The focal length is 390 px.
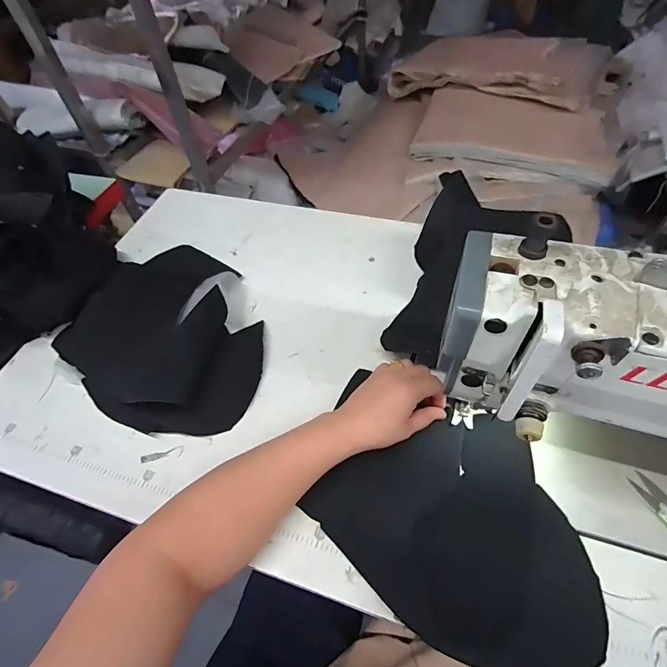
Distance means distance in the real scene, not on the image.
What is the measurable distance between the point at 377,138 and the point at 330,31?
444mm

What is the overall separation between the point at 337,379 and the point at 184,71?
3.639 ft

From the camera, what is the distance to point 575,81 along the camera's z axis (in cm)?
143.3

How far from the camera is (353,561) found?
1.193 ft

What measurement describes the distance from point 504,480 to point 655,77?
171.1 centimetres

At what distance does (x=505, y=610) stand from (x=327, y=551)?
0.159 meters

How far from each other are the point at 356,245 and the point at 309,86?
1741mm

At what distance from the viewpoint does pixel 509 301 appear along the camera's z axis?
245 millimetres

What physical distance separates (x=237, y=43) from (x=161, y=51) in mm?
631

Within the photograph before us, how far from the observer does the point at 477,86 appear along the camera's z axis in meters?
1.451

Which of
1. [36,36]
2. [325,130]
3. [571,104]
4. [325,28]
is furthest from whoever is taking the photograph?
[325,130]

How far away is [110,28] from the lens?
1.264 m

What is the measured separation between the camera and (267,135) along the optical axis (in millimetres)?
1694

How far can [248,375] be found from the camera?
48.0 centimetres

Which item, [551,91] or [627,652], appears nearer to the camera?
[627,652]

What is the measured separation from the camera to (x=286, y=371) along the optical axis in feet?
1.604

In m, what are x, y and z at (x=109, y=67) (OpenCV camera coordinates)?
(-0.613, -0.729, 1.070)

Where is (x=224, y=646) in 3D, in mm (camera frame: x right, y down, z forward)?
(-128, 366, 456)

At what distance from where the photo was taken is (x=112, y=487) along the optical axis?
0.431 m

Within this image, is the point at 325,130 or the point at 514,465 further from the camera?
the point at 325,130

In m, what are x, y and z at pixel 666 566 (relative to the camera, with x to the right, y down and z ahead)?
(0.294, 0.205, 0.345)

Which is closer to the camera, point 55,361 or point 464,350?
point 464,350

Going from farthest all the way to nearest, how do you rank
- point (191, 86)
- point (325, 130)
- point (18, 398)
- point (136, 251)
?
1. point (325, 130)
2. point (191, 86)
3. point (136, 251)
4. point (18, 398)
